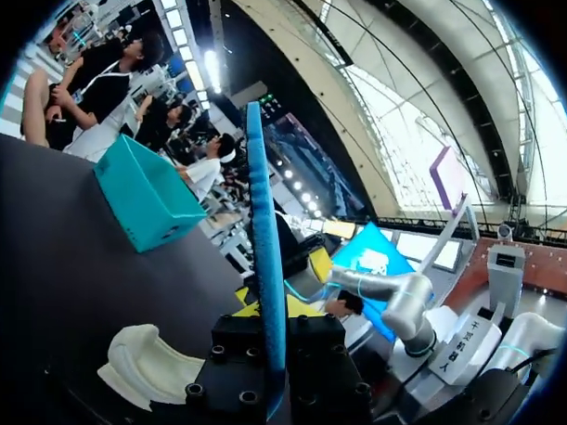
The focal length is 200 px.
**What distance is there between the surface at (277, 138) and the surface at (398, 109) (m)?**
3.94 m

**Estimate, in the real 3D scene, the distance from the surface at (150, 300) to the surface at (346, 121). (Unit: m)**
6.19 m

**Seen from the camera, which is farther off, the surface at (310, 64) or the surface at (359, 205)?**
the surface at (359, 205)

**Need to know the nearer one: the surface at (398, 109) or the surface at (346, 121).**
the surface at (398, 109)

